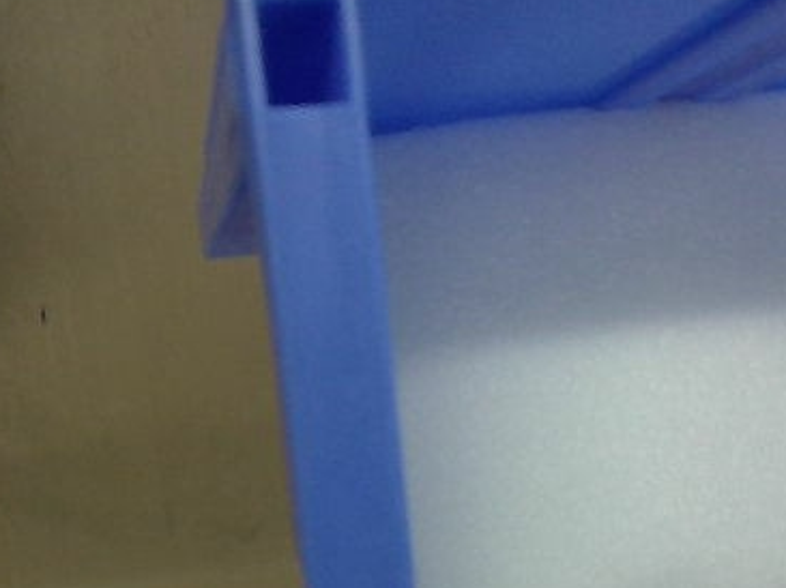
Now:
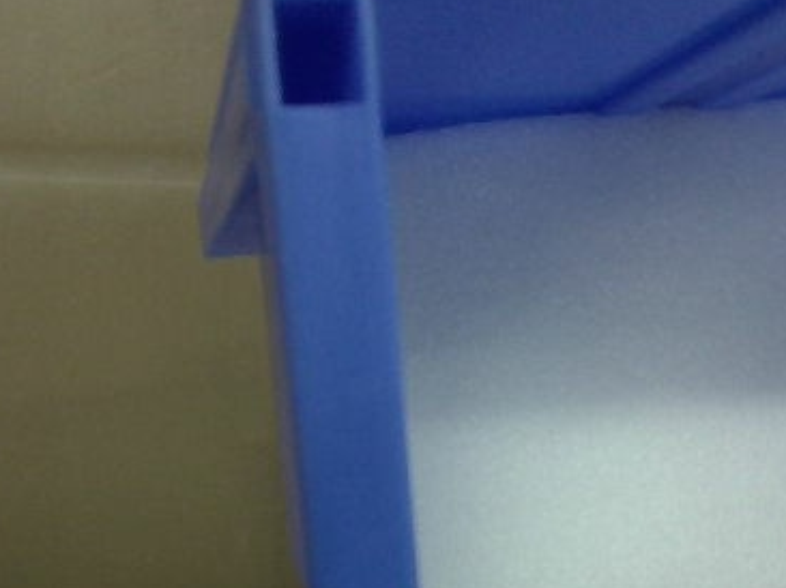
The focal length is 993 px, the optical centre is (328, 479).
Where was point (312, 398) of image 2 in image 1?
moved
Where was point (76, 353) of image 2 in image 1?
out of view
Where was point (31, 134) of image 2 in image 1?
out of view
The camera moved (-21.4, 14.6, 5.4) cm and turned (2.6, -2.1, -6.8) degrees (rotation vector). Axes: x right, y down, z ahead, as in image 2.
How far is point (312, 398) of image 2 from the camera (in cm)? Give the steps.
In image 1: it moved, so can't triangulate
Estimated depth ≈ 9.8 cm
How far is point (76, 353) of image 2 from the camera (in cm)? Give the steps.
In image 1: out of view, so can't triangulate
Estimated depth ≈ 33.3 cm
